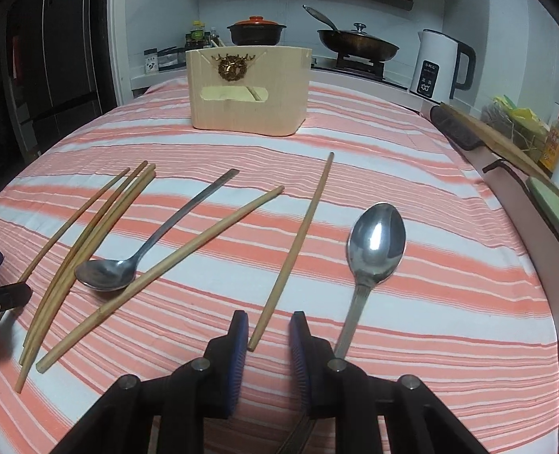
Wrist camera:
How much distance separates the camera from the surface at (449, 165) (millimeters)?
297 mm
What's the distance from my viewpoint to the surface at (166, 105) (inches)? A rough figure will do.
18 in
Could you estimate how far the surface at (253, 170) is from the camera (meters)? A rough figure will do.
0.24 m
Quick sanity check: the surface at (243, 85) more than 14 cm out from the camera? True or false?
True
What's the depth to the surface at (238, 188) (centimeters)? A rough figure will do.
22 cm
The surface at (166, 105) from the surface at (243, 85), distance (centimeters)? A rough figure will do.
29 cm
